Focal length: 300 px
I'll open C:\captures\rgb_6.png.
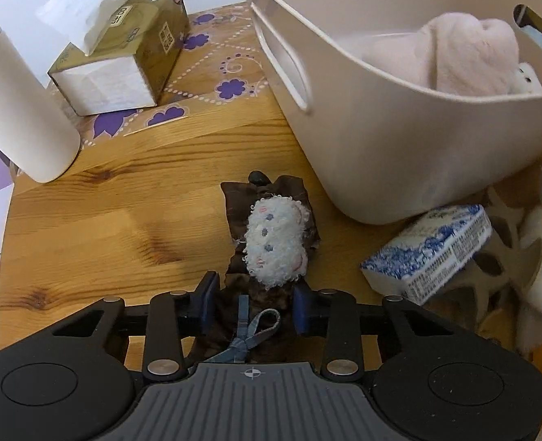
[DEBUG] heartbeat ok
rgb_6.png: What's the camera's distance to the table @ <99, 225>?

20.0 cm

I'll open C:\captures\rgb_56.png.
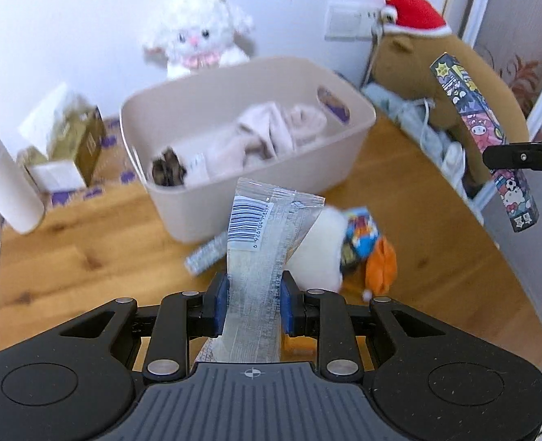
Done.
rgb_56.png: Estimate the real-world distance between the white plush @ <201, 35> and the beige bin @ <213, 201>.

26.2 cm

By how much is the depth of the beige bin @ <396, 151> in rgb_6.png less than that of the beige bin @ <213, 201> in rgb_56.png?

19.5 cm

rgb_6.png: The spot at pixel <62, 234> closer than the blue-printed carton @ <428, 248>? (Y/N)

N

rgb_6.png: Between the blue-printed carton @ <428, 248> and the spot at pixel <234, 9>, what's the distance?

35.2 cm

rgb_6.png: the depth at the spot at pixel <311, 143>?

16.9 cm

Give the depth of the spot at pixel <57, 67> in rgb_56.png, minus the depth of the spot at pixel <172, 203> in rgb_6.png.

18.4 cm

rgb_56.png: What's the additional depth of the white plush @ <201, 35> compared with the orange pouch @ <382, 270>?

6.1 cm

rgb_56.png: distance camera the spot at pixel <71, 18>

33.0 cm

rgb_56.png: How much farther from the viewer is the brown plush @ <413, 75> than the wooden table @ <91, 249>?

17.7 cm

